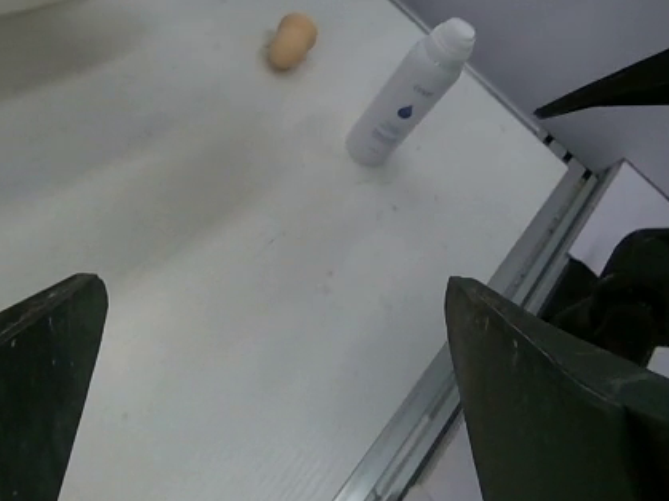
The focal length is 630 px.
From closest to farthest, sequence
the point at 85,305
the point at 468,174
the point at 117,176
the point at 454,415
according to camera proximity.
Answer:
the point at 85,305 < the point at 117,176 < the point at 454,415 < the point at 468,174

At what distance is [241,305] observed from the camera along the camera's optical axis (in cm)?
45.2

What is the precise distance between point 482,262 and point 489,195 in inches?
3.16

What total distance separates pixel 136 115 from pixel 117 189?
0.233ft

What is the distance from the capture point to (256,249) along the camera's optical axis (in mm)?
478

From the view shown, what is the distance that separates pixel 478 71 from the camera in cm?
74.6

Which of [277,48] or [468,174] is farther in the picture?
[468,174]

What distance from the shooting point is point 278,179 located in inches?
20.34

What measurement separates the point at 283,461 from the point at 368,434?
0.223 ft

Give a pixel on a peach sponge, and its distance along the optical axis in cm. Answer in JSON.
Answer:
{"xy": [292, 39], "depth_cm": 55.5}

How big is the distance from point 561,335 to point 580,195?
0.638 meters

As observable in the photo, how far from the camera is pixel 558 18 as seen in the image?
68.0 cm

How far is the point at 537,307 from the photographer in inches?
22.67

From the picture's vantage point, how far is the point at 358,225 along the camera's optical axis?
1.743 feet

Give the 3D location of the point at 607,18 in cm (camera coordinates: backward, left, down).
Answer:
(-65.5, -28.4, -24.2)

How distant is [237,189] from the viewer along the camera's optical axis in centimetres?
49.4

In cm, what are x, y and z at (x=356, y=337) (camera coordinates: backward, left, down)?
(-48.3, -1.7, 6.6)

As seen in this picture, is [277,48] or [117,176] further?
[277,48]
